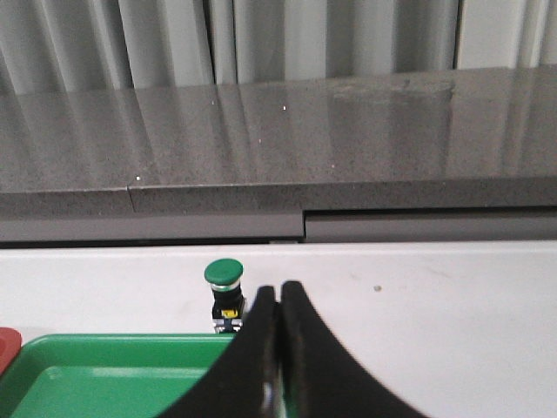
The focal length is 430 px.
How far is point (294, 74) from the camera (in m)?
1.048
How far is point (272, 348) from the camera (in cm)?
8.2
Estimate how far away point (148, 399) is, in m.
0.383
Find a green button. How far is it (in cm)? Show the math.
Position in the image: (223, 272)
Endpoints: (204, 272), (242, 272)
Size in the image = 242 − 204 = 38 px
Actual size ≈ 3.6 cm
Distance from the camera = focal length × actual size / size in the image = 430 × 3.6 / 38 = 40.7 cm
